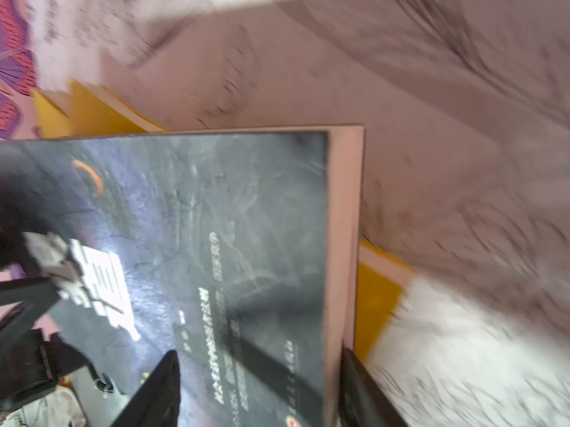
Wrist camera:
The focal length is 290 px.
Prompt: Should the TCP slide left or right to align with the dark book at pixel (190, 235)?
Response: left

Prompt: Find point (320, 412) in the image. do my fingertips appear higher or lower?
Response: higher

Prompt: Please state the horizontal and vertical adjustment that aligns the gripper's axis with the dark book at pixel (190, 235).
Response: left 2.0 cm, up 3.6 cm

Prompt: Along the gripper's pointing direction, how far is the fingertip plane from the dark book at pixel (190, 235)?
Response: 1.8 cm

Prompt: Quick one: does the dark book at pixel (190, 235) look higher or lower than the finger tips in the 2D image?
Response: higher

